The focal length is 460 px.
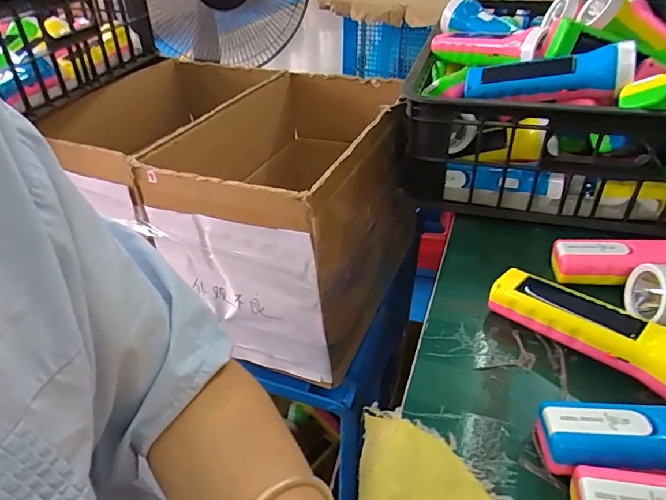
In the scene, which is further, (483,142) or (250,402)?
(483,142)

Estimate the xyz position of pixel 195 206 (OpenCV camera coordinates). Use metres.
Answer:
(-0.139, -0.044, 0.464)

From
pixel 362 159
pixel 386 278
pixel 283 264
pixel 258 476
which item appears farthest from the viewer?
pixel 386 278

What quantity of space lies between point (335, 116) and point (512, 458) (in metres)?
0.562

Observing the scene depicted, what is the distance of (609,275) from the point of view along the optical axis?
41.5 centimetres

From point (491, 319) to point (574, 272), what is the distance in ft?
0.305

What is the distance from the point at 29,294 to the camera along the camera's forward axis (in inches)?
7.06

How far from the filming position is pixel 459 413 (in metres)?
0.332

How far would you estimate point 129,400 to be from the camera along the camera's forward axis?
260 millimetres

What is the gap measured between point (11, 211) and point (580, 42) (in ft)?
1.793

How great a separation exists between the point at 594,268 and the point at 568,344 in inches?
3.74

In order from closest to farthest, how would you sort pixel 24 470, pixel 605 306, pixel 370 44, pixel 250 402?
pixel 24 470 < pixel 250 402 < pixel 605 306 < pixel 370 44

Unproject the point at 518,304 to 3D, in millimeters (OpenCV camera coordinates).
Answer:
(154, 45, 381)

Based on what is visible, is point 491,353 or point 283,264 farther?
point 283,264

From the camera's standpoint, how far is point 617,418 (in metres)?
0.283

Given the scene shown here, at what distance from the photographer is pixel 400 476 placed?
0.292 m

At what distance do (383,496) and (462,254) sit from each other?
270mm

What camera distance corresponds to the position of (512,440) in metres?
0.315

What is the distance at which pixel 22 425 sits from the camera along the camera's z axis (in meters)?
0.172

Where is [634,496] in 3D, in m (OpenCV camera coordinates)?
(0.164, 0.134, 0.250)

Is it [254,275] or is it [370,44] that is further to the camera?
[370,44]

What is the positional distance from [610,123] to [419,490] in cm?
35.9

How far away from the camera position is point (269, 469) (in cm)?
22.4
